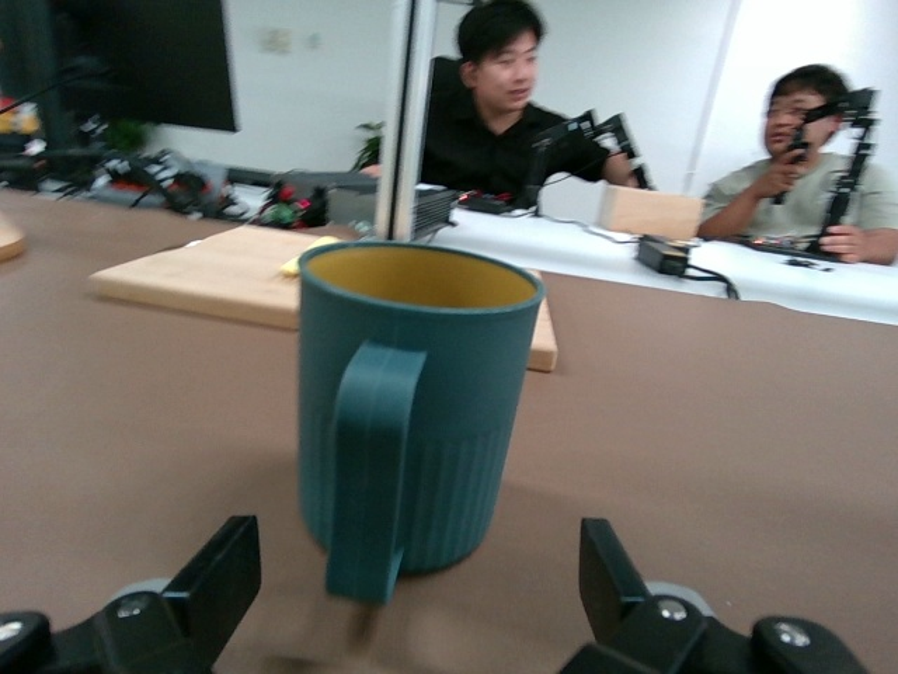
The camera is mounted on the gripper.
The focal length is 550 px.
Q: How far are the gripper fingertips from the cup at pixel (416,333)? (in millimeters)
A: 67
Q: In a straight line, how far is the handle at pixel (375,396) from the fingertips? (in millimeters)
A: 59
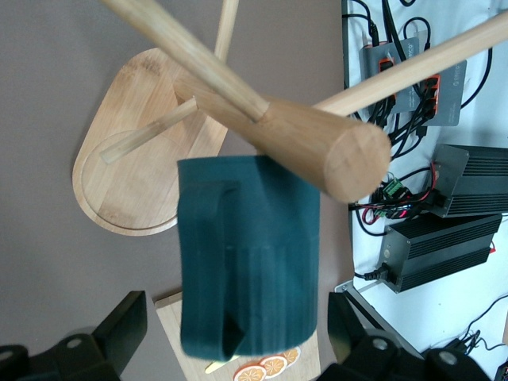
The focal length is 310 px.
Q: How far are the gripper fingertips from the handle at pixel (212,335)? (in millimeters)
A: 40
